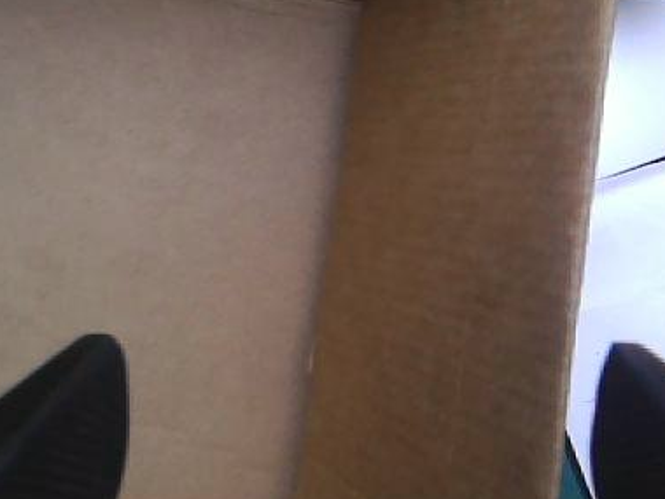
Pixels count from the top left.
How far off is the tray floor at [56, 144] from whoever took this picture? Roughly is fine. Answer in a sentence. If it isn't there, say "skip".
From the lens, the tray floor at [56, 144] is about 0.27 meters away.
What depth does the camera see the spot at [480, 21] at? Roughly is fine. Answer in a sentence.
The spot at [480, 21] has a depth from the camera of 0.20 meters.
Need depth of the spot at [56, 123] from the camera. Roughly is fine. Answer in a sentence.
In this image, the depth of the spot at [56, 123] is roughly 0.27 meters.
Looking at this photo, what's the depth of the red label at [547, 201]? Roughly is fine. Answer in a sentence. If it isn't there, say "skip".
skip
